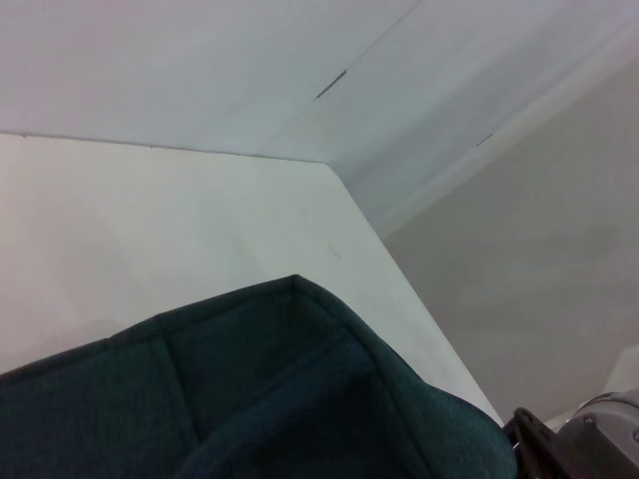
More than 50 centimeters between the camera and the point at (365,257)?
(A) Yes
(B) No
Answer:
A
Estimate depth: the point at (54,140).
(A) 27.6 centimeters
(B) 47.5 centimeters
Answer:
B
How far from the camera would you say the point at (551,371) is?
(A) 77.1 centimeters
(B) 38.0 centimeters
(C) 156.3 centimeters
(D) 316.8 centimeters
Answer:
C
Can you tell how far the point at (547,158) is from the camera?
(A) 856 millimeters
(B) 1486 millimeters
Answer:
B
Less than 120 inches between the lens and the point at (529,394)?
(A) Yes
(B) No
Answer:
A
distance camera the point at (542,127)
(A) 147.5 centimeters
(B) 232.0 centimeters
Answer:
A
